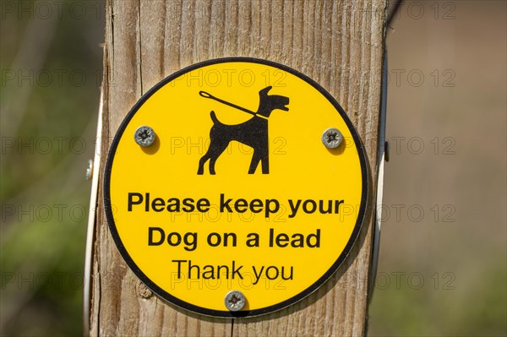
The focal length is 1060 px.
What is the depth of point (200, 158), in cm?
36.8
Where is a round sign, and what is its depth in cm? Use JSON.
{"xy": [236, 187], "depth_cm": 37.0}
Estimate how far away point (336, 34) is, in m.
0.372
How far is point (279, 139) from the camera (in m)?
0.370
